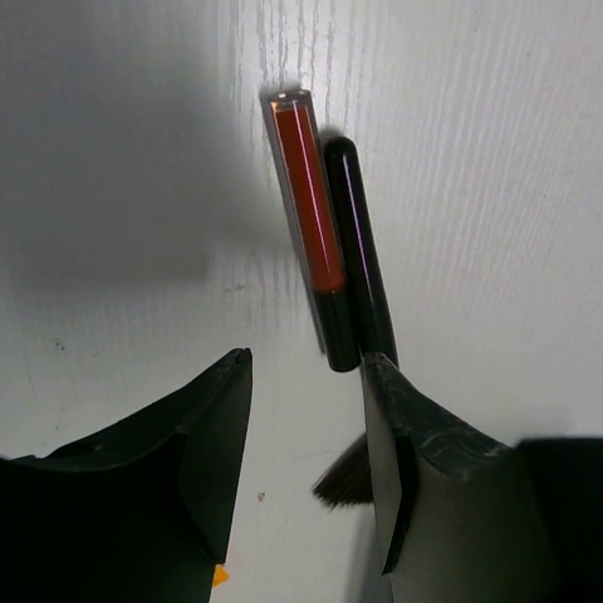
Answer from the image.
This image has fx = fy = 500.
Locate the dark-red stick and estimate the distance from the camera (inches). Answer: [309, 214], 6.3 inches
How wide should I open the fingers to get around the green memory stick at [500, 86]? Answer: I'd need a view that shows the green memory stick, and this one doesn't.
